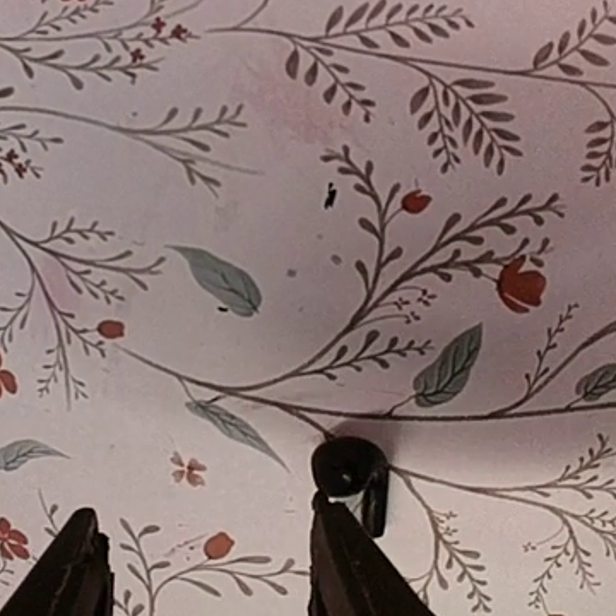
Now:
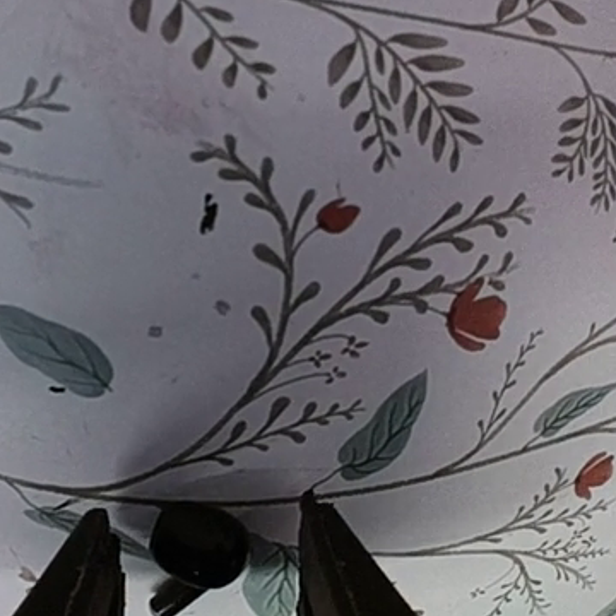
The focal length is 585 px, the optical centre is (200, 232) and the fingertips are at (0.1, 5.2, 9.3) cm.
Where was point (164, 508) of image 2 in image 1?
[284, 410]
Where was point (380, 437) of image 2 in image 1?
[445, 373]
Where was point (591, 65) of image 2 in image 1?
[614, 97]
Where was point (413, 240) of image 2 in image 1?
[469, 222]
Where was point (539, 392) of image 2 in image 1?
[579, 358]
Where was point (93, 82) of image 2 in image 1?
[262, 109]
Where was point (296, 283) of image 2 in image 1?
[386, 246]
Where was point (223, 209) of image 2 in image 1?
[339, 193]
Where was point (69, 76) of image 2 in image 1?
[247, 105]
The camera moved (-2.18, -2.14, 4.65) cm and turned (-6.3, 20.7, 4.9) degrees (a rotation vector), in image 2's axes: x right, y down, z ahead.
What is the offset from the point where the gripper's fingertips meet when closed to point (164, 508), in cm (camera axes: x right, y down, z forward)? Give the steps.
In image 1: (284, 410)
Lens distortion: significant, but it mostly cancels in the depth
Corrected for the turn = (284, 410) rotated by (6.3, -20.7, -4.9) degrees = (83, 344)
Parallax in y = 344 - 508 = -164 px
Pixels from centre = 344 - 232 = 112 px
Depth = (focal length * move down - pixels from centre * move ahead) / parallax = (585 * (-2.14) - 112 * 4.65) / (-164) = (-1251.9 - 520.8) / (-164) = -1772.7 / (-164) = 10.8 cm
Right of the camera ≈ -0.7 cm
Down from the camera ≈ 5.5 cm
From the fingertips = (right, down, depth) - fingertips = (-0.7, 5.5, 10.8) - (0.1, 5.2, 9.3) = (-0.8, 0.3, 1.5) cm
If I closed now, would that point be between the fingertips? maybe
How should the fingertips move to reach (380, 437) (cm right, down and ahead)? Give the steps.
In image 1: (445, 373)
Lens distortion: significant, but it mostly cancels in the depth
Corrected for the turn = (445, 373) rotated by (6.3, -20.7, -4.9) degrees = (226, 287)
Parallax in x = 226 - 380 = -154 px
Pixels from centre = 226 - 200 = 26 px
Depth = (focal length * move right - pixels from centre * move ahead) / parallax = (585 * (-2.18) - 26 * 4.65) / (-154) = (-1275.3 - 120.9) / (-154) = -1396.2 / (-154) = 9.1 cm
Right of the camera ≈ 3.0 cm
Down from the camera ≈ 3.4 cm
From the fingertips = (right, down, depth) - fingertips = (3.0, 3.4, 9.1) - (0.1, 5.2, 9.3) = (2.9, -1.8, -0.2) cm
If I closed now, would that point be between the fingertips? maybe
